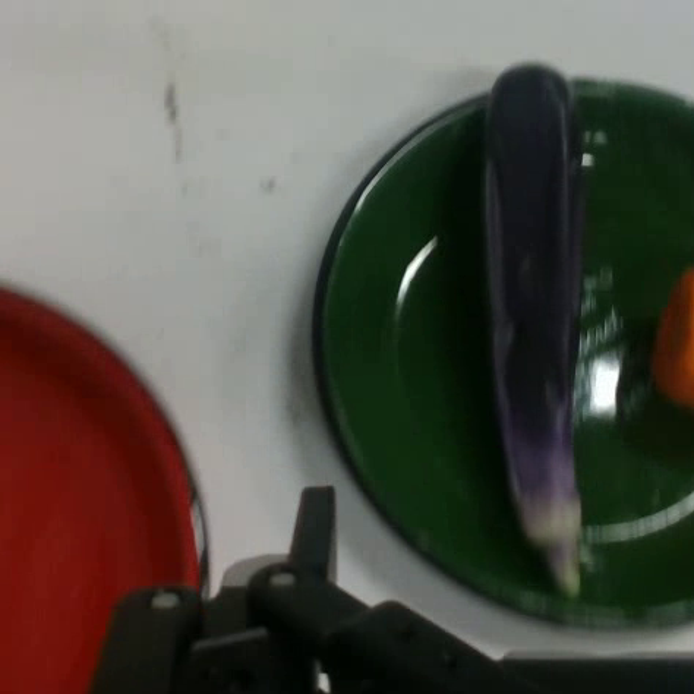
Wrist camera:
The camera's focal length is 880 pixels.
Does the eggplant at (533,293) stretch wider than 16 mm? yes
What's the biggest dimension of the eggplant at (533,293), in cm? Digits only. 18.5
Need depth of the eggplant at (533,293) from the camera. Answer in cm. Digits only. 33.6
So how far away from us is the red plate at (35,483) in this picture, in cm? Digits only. 34.8
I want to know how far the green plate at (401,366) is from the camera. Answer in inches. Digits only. 14.4
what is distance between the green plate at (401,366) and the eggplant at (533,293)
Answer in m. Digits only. 0.065
